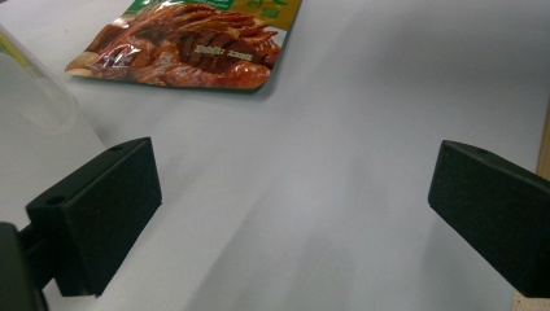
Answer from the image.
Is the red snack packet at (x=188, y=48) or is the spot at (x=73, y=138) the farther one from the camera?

the red snack packet at (x=188, y=48)

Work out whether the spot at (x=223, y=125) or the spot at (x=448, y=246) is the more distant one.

the spot at (x=223, y=125)

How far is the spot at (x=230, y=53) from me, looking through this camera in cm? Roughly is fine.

21 centimetres

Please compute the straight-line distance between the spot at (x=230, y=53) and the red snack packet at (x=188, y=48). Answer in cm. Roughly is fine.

3 centimetres

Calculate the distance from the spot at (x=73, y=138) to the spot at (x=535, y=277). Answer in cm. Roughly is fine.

16 centimetres

